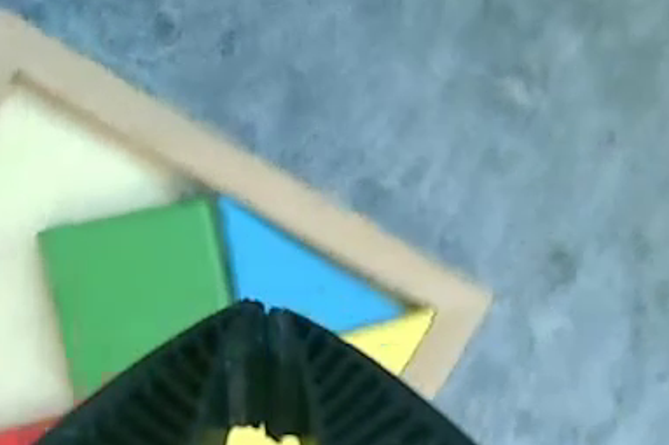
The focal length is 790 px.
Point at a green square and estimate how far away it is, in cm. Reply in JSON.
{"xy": [140, 276], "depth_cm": 16.1}
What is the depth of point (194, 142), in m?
0.16
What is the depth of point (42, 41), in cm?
15.7
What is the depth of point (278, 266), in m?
0.17
